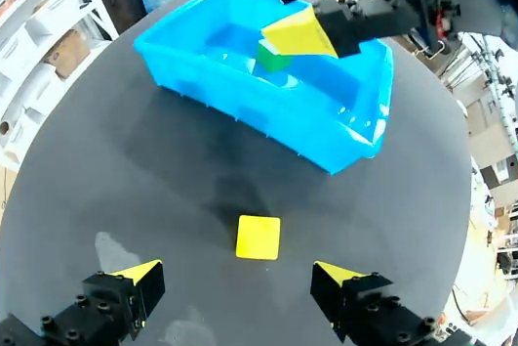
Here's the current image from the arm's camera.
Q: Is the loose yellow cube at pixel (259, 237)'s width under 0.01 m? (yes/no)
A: no
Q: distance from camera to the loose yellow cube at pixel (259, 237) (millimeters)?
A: 144 mm
